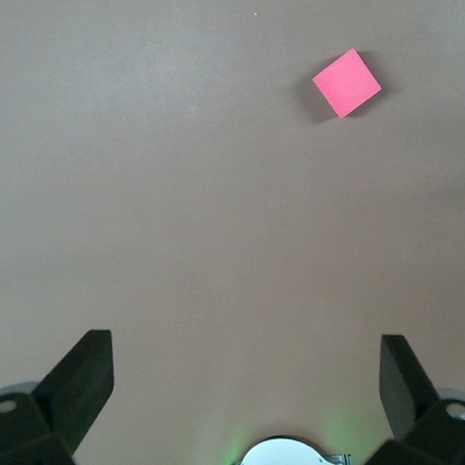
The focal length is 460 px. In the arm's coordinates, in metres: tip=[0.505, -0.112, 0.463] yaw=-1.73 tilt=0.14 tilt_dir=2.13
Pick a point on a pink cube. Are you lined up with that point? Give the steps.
Pink cube: pixel (346, 82)
Where the gripper would land: (304, 171)
Error right in the image ≈ 0.054 m
Error up in the image ≈ 0.115 m
Image right, in the arm's axes = (cos(yaw), sin(yaw)) = (cos(-1.73), sin(-1.73)) = (-0.159, -0.987)
Image up, in the arm's axes = (-sin(yaw), cos(yaw)) = (0.987, -0.159)
Move = error right · image right + error up · image up = 0.054 · (-0.159, -0.987) + 0.115 · (0.987, -0.159) = (0.105, -0.072) m
Goal = tip + move = (0.505, -0.112) + (0.105, -0.072) = (0.610, -0.184) m
Length of the move = √(0.105² + (-0.072)²) = 0.127 m
Lined up (within 0.02 m)? 0.127 ≥ 0.02, so no
